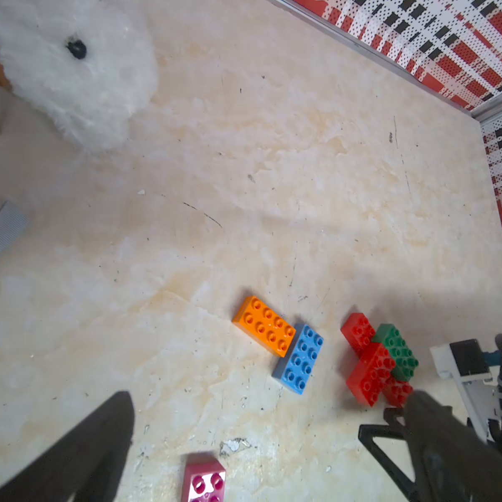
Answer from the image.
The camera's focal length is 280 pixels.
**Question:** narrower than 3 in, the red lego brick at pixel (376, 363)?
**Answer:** Yes.

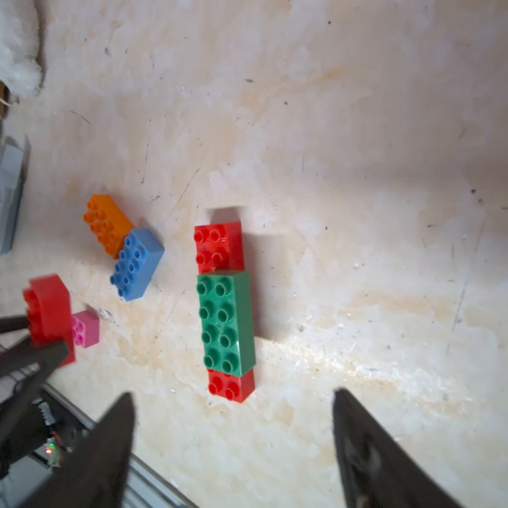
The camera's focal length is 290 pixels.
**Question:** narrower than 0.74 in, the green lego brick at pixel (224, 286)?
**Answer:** No.

